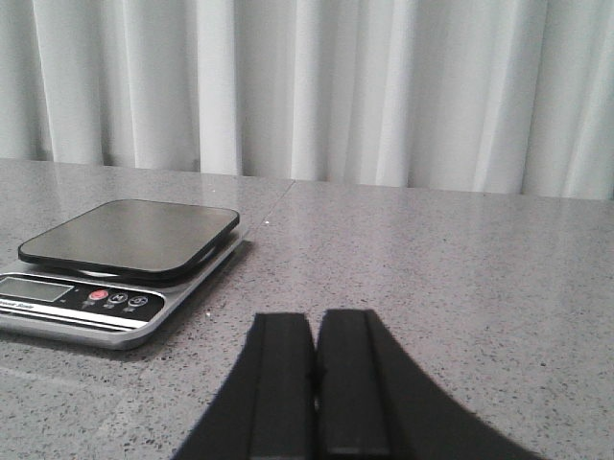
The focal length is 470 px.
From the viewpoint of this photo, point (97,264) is 0.34 m away.
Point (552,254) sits 0.47 m from the camera.
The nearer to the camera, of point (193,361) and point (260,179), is point (193,361).
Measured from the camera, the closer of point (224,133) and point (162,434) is point (162,434).
